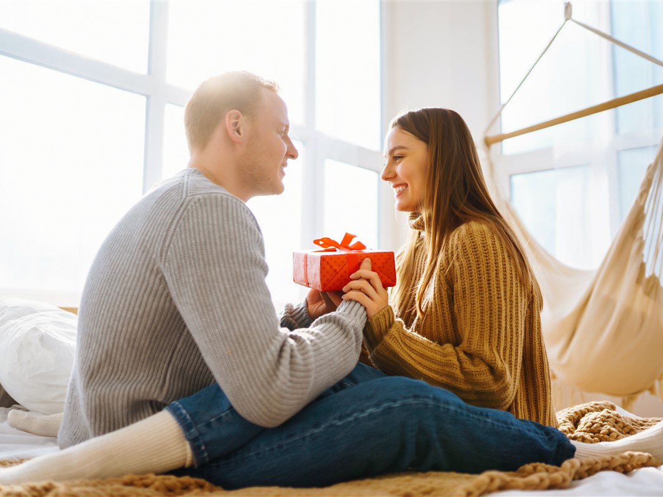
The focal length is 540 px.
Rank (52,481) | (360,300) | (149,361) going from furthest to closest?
(360,300)
(149,361)
(52,481)

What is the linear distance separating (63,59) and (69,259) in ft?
2.19

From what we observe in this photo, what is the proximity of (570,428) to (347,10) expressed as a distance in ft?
8.28

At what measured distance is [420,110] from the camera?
1331mm

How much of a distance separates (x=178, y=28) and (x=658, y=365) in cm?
221

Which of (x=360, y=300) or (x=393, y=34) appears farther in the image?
(x=393, y=34)

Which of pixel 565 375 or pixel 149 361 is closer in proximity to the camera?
pixel 149 361

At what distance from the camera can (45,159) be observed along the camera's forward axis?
68.0 inches

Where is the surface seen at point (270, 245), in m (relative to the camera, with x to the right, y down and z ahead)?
(-0.28, -0.01, 2.45)

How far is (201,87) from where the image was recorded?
1094 millimetres

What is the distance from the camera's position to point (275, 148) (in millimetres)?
1113

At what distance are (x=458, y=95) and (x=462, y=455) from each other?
2.53 m

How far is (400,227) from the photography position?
3174 mm

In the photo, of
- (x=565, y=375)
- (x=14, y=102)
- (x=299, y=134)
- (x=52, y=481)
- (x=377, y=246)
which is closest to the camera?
(x=52, y=481)

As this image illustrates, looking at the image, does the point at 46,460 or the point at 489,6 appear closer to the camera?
the point at 46,460

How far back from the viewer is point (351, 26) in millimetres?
3046

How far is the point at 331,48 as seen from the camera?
114 inches

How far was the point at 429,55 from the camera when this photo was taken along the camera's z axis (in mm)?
3130

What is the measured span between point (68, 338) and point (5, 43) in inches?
39.1

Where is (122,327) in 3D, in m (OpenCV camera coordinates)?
(-0.31, 0.12, 0.80)

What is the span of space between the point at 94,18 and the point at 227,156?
1241 mm

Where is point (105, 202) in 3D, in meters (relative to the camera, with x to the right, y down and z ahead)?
(-0.79, -0.16, 1.88)

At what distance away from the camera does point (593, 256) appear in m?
2.48
